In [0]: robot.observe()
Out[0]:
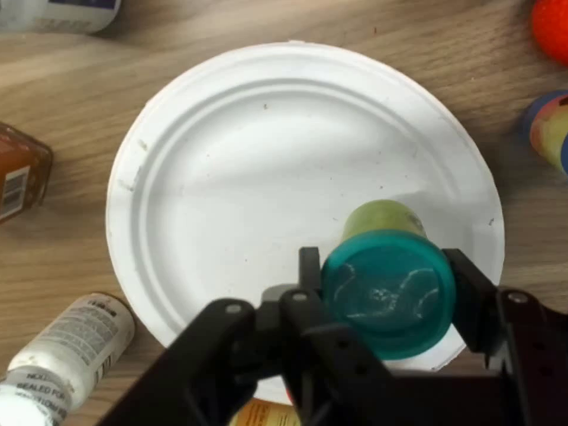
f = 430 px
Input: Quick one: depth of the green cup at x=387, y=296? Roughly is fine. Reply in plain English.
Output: The camera is 0.16m from the green cup at x=387, y=296.
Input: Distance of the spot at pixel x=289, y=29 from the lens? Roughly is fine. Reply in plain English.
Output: 0.22m, roughly.
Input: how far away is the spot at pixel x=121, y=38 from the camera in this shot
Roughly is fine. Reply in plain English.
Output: Close to 0.23m.
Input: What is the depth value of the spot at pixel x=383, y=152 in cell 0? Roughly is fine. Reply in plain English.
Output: I'd say 0.22m.
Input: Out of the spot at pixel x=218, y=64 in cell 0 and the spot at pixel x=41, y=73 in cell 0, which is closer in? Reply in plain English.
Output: That's the spot at pixel x=218, y=64 in cell 0.
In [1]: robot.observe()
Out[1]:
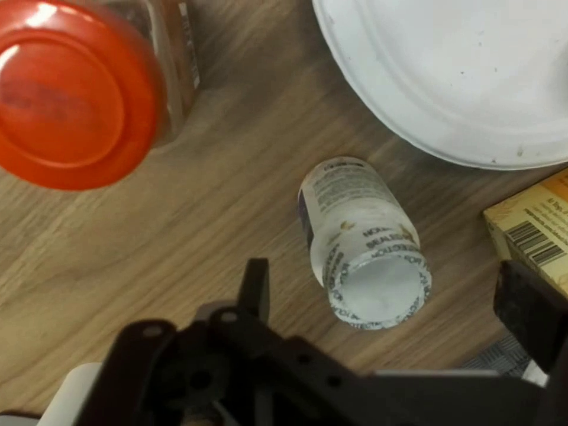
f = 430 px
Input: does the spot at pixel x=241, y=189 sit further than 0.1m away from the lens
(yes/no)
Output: yes
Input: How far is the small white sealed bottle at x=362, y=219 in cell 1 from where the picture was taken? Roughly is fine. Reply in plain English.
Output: 0.17m, roughly.
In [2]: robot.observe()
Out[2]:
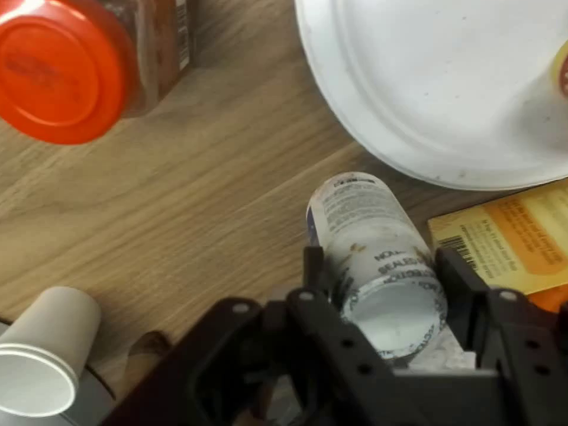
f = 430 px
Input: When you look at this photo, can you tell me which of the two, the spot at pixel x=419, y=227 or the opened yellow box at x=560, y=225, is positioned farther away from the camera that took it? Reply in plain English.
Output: The spot at pixel x=419, y=227 is further.
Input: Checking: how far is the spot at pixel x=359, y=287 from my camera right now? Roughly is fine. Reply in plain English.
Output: 0.14m, roughly.
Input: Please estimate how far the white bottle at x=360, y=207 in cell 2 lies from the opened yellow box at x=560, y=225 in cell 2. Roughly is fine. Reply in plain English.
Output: 0.13m or so.
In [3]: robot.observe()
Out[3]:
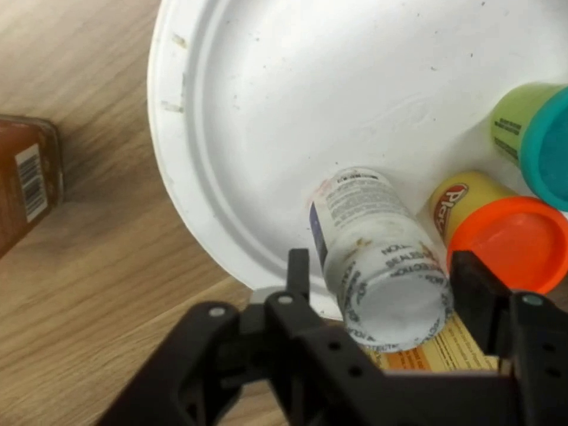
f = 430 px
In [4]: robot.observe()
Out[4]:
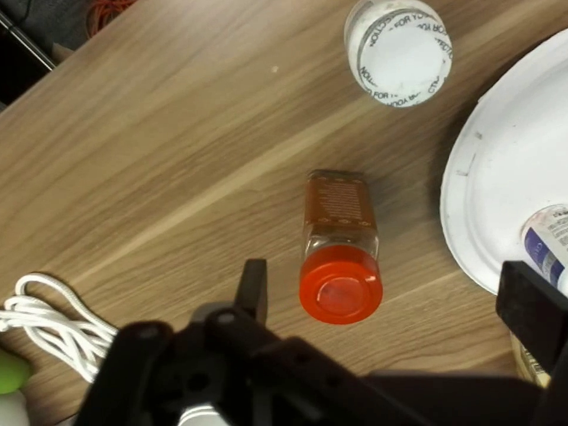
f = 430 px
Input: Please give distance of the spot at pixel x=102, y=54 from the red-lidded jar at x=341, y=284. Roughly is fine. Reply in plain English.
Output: Somewhere around 0.20m.
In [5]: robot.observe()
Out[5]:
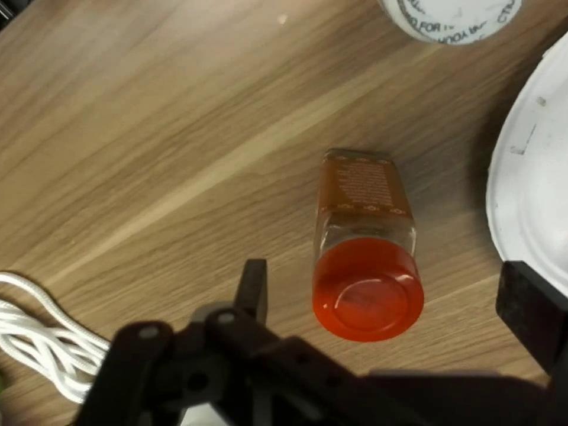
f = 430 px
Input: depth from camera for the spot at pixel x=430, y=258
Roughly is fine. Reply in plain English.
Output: I'd say 0.28m.
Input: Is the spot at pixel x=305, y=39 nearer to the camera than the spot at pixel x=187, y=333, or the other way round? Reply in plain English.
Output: Should be the spot at pixel x=187, y=333.
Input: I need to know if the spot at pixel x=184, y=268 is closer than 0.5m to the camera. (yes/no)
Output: yes
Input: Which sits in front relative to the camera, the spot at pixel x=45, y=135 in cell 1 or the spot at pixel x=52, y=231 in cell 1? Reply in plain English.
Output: The spot at pixel x=45, y=135 in cell 1 is nearer.
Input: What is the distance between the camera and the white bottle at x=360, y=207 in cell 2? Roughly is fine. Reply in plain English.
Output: The depth is 0.18m.
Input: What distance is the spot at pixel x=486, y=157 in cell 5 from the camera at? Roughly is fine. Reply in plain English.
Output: It's 0.24m away.
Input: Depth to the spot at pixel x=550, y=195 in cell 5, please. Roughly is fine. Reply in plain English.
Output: Depth: 0.25m.
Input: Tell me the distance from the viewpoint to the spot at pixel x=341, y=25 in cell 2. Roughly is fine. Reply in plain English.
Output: About 0.20m.
